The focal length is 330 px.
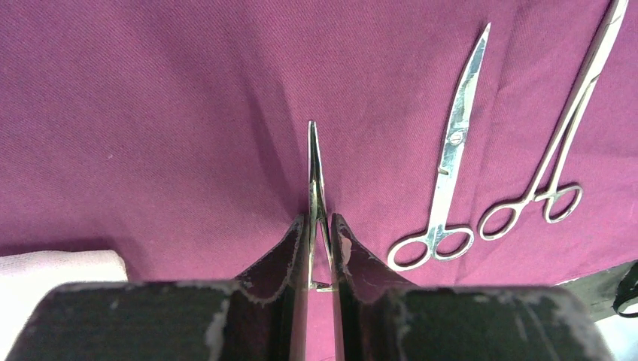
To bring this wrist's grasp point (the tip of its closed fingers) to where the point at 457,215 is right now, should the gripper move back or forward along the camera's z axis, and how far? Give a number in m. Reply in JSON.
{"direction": "forward", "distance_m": 0.027}

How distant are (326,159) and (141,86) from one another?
69 mm

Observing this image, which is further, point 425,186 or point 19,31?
point 425,186

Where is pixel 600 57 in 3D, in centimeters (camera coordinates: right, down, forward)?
(11.4, -5.1, 13.3)

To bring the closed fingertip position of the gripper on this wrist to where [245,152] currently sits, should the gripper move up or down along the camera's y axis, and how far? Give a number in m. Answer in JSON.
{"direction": "up", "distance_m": 0.029}

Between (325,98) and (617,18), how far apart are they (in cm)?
11.7

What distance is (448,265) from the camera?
0.205m

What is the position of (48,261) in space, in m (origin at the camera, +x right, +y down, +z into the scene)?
(-0.103, 0.030, 0.120)

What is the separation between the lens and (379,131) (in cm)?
13.1

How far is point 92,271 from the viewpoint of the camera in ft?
0.405

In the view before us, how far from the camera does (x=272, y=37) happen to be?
100 millimetres

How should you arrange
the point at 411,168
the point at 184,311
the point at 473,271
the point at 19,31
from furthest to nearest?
the point at 473,271, the point at 411,168, the point at 19,31, the point at 184,311

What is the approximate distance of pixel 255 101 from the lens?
0.364 feet

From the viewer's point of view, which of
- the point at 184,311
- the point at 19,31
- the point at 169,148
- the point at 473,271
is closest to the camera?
the point at 184,311

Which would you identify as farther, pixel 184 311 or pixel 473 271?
pixel 473 271

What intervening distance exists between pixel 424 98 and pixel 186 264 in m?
0.127

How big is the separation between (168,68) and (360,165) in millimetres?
80

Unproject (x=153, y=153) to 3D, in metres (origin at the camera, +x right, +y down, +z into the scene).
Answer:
(-0.060, -0.010, 0.113)

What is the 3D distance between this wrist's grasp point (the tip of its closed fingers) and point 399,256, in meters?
0.064

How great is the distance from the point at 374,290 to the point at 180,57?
8.6 cm

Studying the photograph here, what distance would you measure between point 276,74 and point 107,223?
0.088m

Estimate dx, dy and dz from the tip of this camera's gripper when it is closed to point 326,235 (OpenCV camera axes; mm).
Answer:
(3, 7, 4)

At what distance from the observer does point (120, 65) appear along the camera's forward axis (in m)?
0.094

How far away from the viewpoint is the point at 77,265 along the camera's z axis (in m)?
0.122

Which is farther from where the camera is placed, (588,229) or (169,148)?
(588,229)

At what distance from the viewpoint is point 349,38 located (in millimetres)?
106

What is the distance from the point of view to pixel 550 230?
0.210 metres
